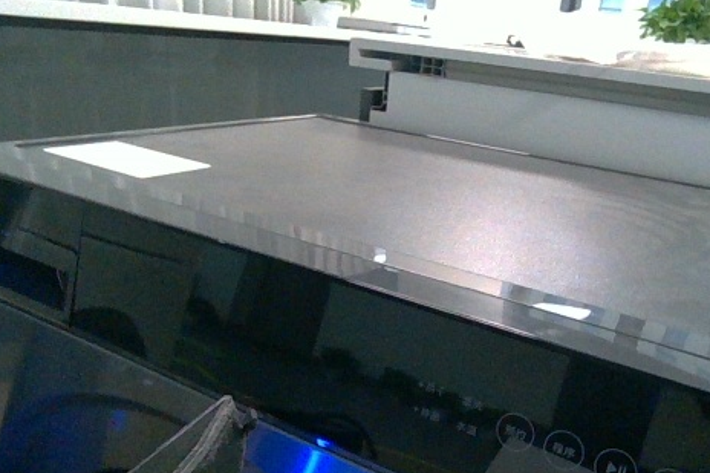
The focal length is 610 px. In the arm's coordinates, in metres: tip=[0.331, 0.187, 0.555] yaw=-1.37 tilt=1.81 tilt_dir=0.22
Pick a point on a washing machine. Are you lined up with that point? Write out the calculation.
Washing machine: pixel (484, 346)
Spot straight below the gripper: below the picture
Error right in the picture ≈ 0.025 m
Error up in the picture ≈ 0.173 m
Picture right, in the arm's axes = (cos(yaw), sin(yaw)) = (cos(-1.37), sin(-1.37)) = (0.199, -0.980)
Picture up, in the arm's axes = (-sin(yaw), cos(yaw)) = (0.980, 0.199)
Move = error right × picture right + error up × picture up = 0.025 × (0.199, -0.980) + 0.173 × (0.980, 0.199) = (0.175, 0.010) m
Target = tip + move = (0.331, 0.187) + (0.175, 0.010) = (0.506, 0.197) m
Distance to move = √(0.175² + 0.010²) = 0.175 m
Lined up (within 0.02 m)? 0.175 ≥ 0.02, so no
